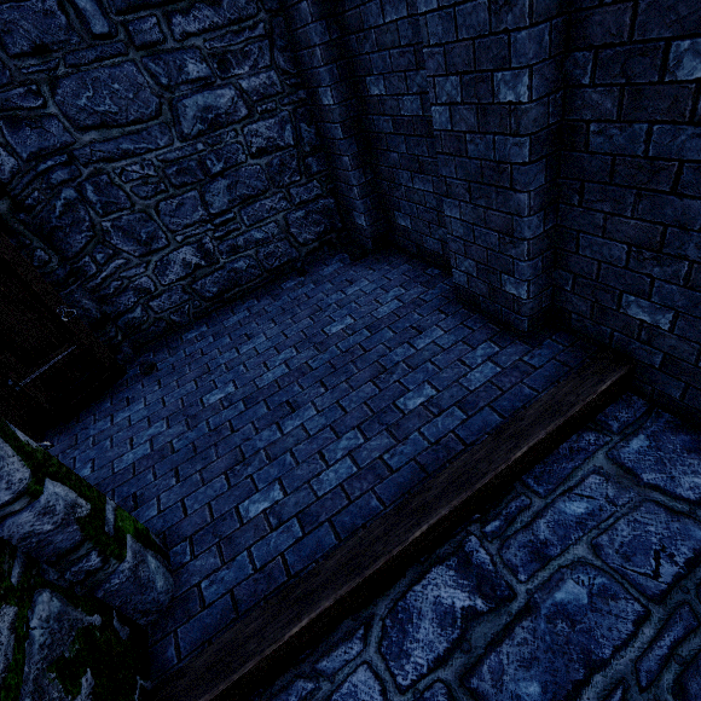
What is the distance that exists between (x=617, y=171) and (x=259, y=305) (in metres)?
4.25

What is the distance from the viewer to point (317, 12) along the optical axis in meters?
3.83

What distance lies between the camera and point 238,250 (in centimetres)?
530

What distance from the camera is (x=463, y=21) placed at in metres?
2.36

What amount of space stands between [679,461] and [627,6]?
281 cm

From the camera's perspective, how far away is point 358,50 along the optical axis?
389 centimetres

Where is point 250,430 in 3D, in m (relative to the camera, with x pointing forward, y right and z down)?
(3.64, -0.92, 0.74)

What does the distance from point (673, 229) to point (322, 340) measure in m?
3.17

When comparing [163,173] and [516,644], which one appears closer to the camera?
[516,644]

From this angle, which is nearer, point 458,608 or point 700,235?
point 700,235

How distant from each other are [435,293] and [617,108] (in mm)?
2471

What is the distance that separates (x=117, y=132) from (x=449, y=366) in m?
4.22

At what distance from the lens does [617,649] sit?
2.09m

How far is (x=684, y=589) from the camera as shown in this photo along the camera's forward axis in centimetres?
218

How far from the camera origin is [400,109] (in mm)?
3801

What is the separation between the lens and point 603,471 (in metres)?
2.77

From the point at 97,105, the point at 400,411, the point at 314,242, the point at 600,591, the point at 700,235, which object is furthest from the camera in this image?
the point at 314,242

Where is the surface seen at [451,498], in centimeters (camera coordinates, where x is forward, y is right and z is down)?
(258, 67, 98)

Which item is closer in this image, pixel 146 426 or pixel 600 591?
pixel 600 591

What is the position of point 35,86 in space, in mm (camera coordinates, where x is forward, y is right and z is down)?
(3678, -2974, -2504)

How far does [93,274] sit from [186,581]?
3653 mm

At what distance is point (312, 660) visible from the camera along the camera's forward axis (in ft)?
8.10

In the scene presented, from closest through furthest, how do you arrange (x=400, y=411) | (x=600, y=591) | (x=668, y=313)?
(x=600, y=591) < (x=668, y=313) < (x=400, y=411)
